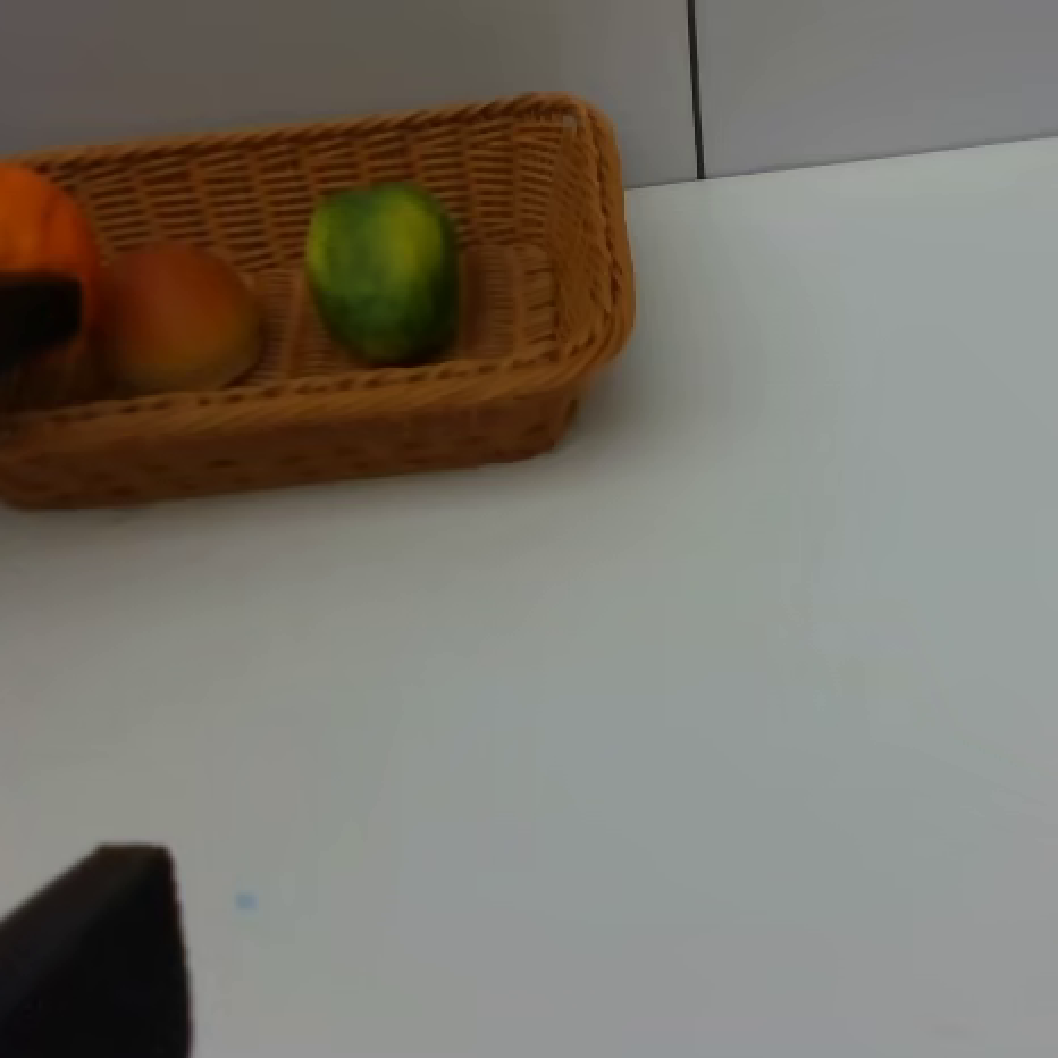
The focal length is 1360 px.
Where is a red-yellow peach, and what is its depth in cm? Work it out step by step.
Location: (180, 314)
Opposite edges: (110, 318), (259, 318)
Size in the image = 259 - 110 = 149 px
Physical size ≈ 5.9 cm
Depth = focal length × physical size / size in the image = 1360 × 5.9 / 149 = 53.9 cm
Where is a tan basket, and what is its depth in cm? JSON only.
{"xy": [557, 253], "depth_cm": 61.3}
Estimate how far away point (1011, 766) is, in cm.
43.1
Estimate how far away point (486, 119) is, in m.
0.614
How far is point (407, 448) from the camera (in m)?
0.531
